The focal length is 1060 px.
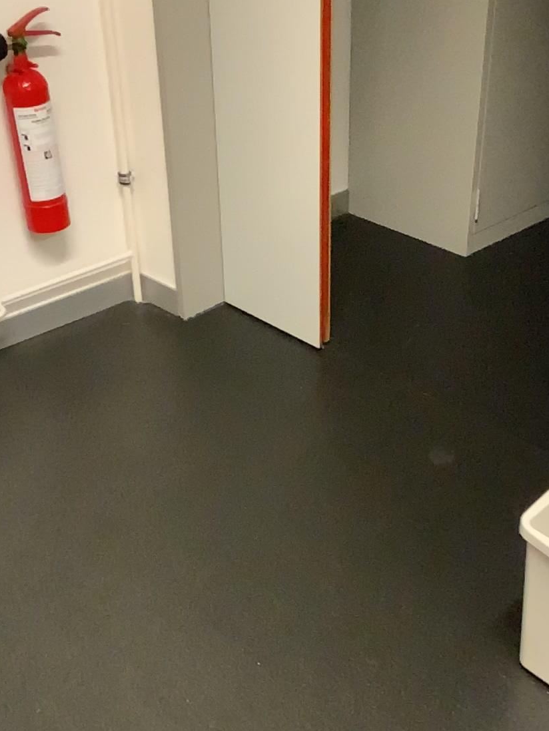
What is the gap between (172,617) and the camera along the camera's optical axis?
1.95 meters

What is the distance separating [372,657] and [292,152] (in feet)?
4.16

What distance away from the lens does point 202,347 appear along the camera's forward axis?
111 inches

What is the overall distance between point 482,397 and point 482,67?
0.99m

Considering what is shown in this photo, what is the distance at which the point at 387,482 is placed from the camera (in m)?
2.28

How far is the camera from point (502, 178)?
3249 mm

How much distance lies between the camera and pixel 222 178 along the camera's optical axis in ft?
9.13

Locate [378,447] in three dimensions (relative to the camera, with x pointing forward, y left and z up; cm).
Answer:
(240, -23, -18)

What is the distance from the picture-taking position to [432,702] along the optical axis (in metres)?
1.76

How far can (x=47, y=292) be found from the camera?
2.91 meters

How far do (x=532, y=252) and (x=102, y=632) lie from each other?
1.94 m

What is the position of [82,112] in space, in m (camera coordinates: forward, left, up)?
(2.76, 0.49, 0.65)

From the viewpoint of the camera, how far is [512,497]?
2236 millimetres

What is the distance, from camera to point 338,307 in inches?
117

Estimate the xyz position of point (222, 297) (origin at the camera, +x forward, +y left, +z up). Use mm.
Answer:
(2948, 143, 187)
